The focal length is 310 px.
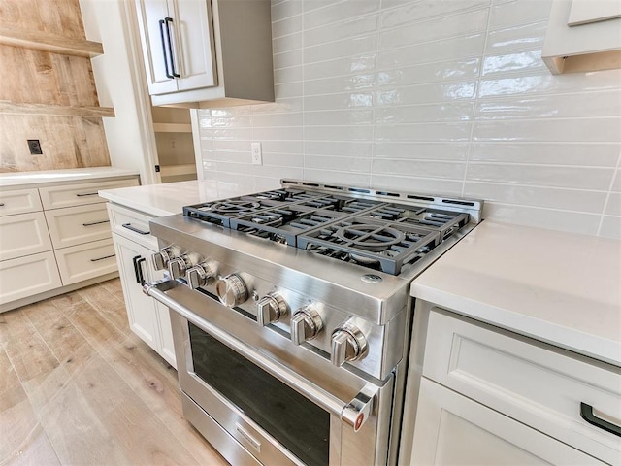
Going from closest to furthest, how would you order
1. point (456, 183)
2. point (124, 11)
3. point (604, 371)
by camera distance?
point (604, 371)
point (456, 183)
point (124, 11)

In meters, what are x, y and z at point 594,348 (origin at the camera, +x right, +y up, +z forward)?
(0.39, -0.16, 0.43)

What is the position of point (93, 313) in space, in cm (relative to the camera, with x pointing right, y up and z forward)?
(-152, -56, 215)

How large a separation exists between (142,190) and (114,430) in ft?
3.51

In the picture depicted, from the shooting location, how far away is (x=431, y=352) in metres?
0.61

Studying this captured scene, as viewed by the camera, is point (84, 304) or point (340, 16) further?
point (84, 304)

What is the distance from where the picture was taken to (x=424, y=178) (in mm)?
1090

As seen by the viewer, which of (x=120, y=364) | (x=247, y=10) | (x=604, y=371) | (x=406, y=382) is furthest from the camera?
(x=120, y=364)

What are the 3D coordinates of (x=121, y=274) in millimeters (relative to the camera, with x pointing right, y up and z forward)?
(-993, -217, 1623)

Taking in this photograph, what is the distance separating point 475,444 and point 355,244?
1.48 feet

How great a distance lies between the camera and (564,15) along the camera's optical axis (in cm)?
58

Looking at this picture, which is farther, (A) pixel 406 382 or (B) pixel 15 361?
(B) pixel 15 361

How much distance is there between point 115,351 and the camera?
1761 millimetres

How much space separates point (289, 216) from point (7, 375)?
1835 mm

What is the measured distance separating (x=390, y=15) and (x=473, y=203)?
698 mm

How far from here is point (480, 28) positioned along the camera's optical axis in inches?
35.4

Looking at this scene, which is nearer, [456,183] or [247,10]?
[456,183]

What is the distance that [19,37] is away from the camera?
6.82 ft

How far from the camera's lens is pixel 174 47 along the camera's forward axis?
4.30ft

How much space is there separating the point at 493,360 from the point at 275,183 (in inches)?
48.0

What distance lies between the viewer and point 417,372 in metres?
0.64

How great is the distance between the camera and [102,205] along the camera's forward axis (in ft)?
7.89

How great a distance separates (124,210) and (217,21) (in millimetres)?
891
